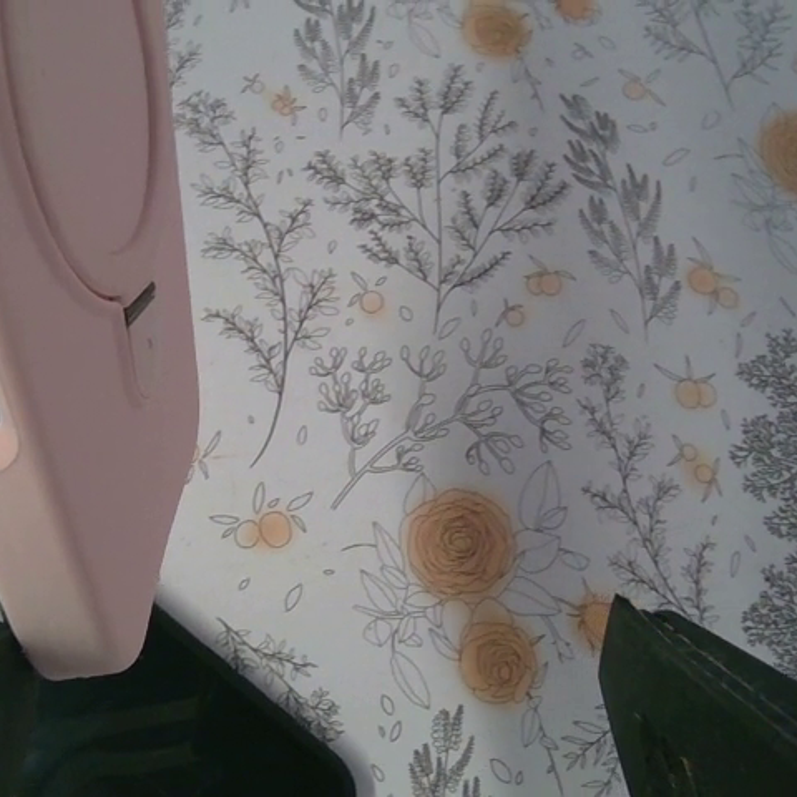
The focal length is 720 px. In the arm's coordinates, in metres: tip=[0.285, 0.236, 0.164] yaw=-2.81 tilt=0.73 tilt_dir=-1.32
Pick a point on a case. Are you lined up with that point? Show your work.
Case: at (29, 248)
Where the gripper would land if it went straight down: (305, 630)
Error right in the image ≈ -0.033 m
Error up in the image ≈ 0.041 m
Image right, in the arm's axes = (cos(yaw), sin(yaw)) = (cos(-2.81), sin(-2.81)) = (-0.946, -0.326)
Image up, in the arm's axes = (-sin(yaw), cos(yaw)) = (0.326, -0.946)
Move = error right × image right + error up × image up = -0.033 × (-0.946, -0.326) + 0.041 × (0.326, -0.946) = (0.045, -0.028) m
New position = tip + move = (0.285, 0.236) + (0.045, -0.028) = (0.330, 0.208) m
Length of the move = √(0.045² + (-0.028)²) = 0.053 m
Lined up (within 0.02 m)? 0.053 ≥ 0.02, so no
